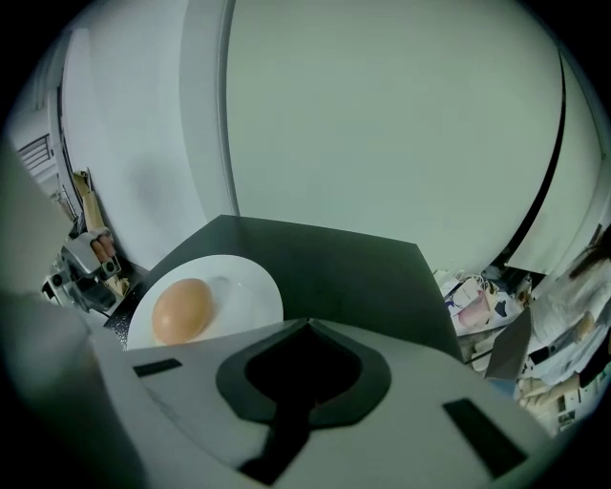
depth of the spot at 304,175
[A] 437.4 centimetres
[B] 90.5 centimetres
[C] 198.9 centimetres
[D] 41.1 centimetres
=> [D] 41.1 centimetres
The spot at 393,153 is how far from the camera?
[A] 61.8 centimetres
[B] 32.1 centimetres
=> [B] 32.1 centimetres
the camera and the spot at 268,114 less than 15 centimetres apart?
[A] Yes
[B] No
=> [B] No
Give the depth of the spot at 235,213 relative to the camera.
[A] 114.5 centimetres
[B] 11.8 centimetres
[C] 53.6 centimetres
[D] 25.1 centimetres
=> [C] 53.6 centimetres
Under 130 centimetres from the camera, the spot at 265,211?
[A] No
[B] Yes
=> [B] Yes
